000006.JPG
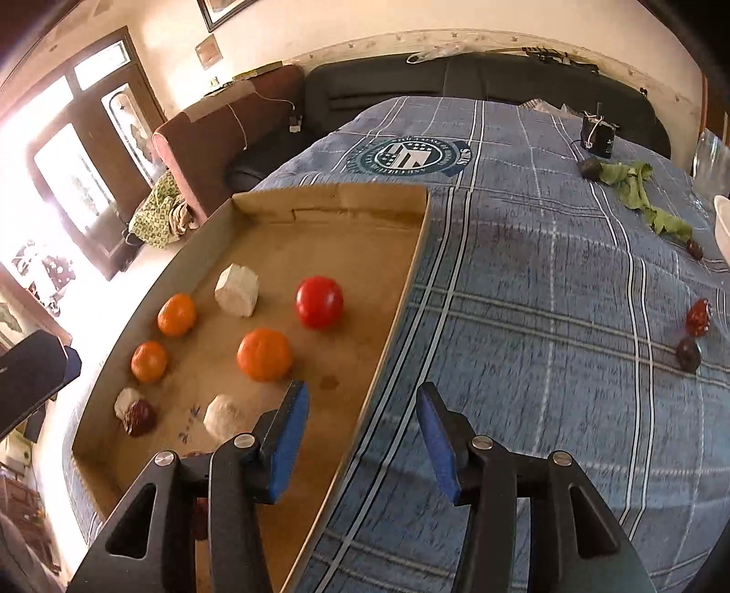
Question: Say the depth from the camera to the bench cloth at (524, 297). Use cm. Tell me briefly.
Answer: 15.9cm.

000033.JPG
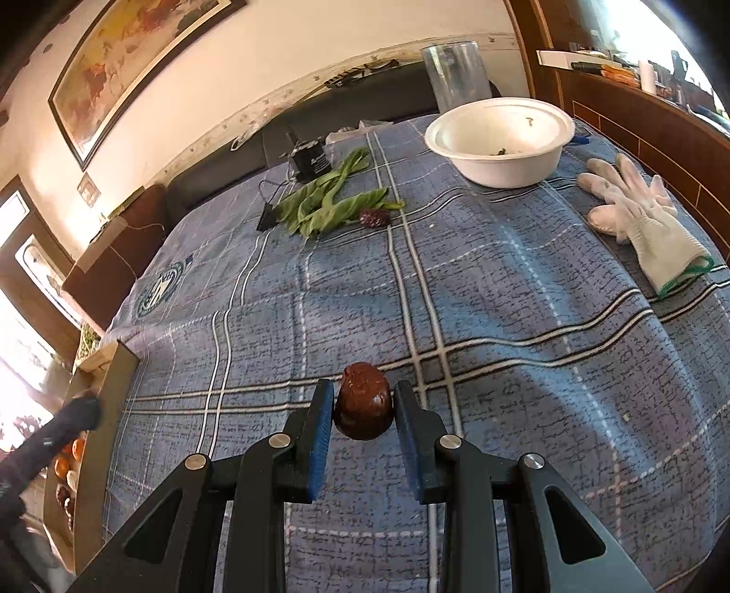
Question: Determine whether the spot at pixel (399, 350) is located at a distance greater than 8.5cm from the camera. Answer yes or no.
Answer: Yes

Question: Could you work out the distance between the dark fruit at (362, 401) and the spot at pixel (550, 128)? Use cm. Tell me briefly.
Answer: About 28.4cm apart.

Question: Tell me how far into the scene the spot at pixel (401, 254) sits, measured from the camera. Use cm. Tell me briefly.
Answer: Looks like 19.7cm.

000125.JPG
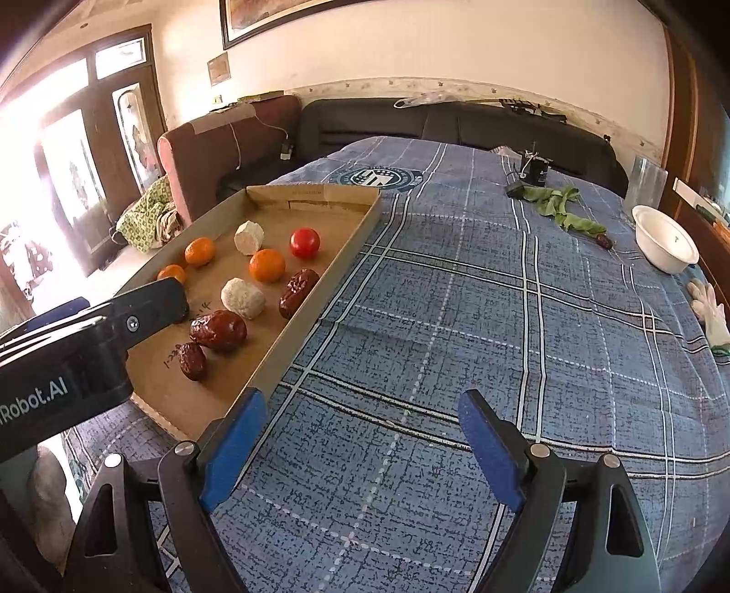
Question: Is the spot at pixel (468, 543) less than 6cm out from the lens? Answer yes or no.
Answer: No

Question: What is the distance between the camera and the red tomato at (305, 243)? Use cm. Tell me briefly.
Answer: Looks like 25.1cm.

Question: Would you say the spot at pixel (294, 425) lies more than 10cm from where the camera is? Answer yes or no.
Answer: Yes

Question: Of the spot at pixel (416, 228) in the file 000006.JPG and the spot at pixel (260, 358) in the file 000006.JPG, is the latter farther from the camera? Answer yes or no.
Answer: No

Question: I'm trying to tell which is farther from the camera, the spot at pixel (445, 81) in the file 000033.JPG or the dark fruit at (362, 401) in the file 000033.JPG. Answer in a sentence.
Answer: The spot at pixel (445, 81) in the file 000033.JPG is further away.

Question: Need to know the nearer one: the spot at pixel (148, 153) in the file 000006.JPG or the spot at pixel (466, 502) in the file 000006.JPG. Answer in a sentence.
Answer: That would be the spot at pixel (466, 502) in the file 000006.JPG.

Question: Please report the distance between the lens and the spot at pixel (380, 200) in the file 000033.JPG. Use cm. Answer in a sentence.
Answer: The depth is 25.6cm.

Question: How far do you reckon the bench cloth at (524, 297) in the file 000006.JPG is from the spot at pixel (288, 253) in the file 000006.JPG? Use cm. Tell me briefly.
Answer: About 18.2cm.

